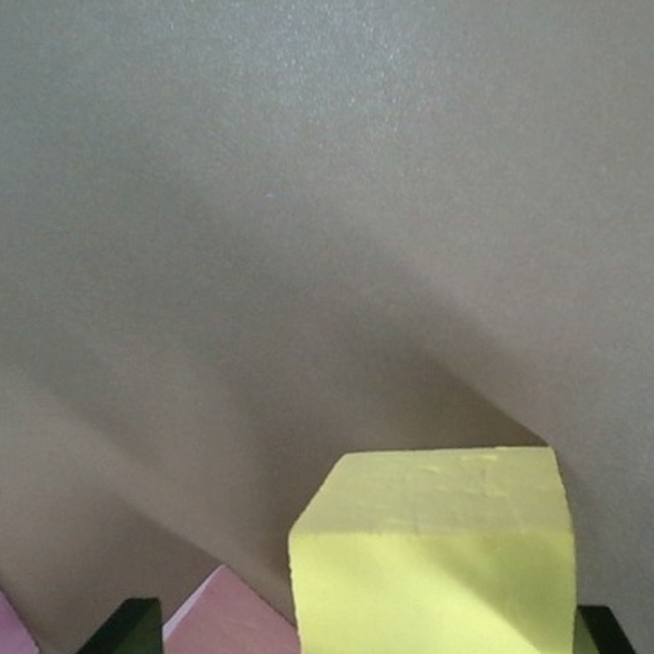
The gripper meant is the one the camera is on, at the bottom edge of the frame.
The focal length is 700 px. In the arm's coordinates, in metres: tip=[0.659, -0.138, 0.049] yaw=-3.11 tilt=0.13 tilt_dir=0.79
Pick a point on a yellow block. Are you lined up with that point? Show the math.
Yellow block: at (436, 608)
Spot straight below the gripper: (369, 641)
Gap right in the image ≈ 0.016 m
Gap up in the image ≈ 0.012 m
Image right, in the arm's axes = (cos(yaw), sin(yaw)) = (cos(-3.11), sin(-3.11)) = (-1.000, -0.032)
Image up, in the arm's axes = (-sin(yaw), cos(yaw)) = (0.032, -1.000)
Move = gap right × image right + gap up × image up = 0.016 × (-1.000, -0.032) + 0.012 × (0.032, -1.000) = (-0.016, -0.013) m
Goal = tip + move = (0.659, -0.138) + (-0.016, -0.013) = (0.643, -0.151) m
Distance to move = √((-0.016)² + (-0.013)²) = 0.021 m
Lined up (within 0.02 m)? 0.021 ≥ 0.02, so no
